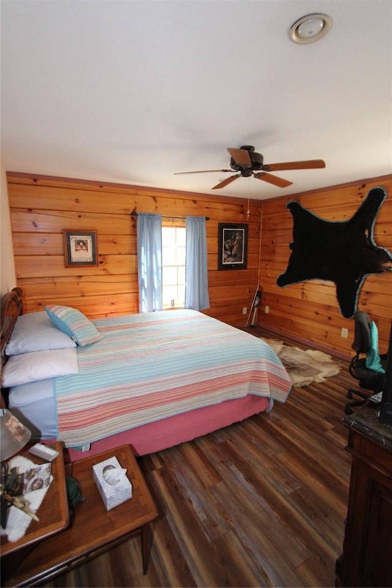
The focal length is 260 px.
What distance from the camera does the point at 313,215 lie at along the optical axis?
4043mm

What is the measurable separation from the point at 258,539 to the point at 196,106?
2533mm

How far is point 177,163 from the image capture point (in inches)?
106

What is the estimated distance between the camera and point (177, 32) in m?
1.02

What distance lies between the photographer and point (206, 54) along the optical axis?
3.75ft

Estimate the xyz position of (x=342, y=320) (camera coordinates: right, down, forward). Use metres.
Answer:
(2.10, 0.37, 3.79)

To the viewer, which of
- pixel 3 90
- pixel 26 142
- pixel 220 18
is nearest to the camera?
pixel 220 18

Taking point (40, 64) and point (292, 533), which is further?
point (292, 533)

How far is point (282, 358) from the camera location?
3.79 meters

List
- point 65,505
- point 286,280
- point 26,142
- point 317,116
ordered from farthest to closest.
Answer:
point 286,280, point 26,142, point 317,116, point 65,505

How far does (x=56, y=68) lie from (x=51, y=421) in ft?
6.43

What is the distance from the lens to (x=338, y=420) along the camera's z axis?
254 cm

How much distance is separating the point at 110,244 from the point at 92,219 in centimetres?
39

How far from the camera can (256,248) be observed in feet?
16.6

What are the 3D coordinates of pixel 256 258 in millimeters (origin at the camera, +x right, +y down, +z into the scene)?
(1163, -679, 5098)

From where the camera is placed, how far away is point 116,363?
2008 millimetres

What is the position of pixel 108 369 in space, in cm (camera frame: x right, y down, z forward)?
(-64, 55, 194)

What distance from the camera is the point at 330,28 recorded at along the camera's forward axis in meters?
1.00

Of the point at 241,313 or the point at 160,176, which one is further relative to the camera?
the point at 241,313

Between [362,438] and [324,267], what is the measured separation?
10.7 ft

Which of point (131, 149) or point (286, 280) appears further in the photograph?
point (286, 280)

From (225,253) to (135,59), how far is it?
3.63 meters

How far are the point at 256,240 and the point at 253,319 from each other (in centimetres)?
153
